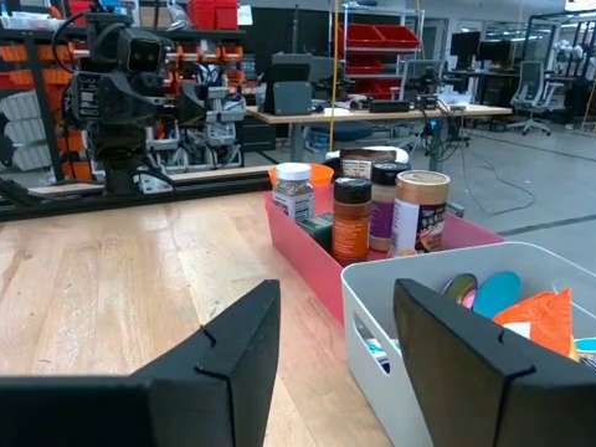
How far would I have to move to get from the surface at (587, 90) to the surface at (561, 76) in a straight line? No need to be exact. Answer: About 0.4 metres apart.
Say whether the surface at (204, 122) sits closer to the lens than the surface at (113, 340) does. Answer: no
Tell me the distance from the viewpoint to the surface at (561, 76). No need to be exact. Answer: 5.3 metres, roughly.
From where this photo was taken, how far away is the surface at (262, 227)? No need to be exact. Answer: Looks like 0.6 metres.
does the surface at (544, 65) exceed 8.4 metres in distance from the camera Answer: no
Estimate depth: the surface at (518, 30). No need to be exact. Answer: The camera is 5.2 metres from the surface at (518, 30).
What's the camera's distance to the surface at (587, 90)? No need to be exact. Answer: 5.3 metres or so.
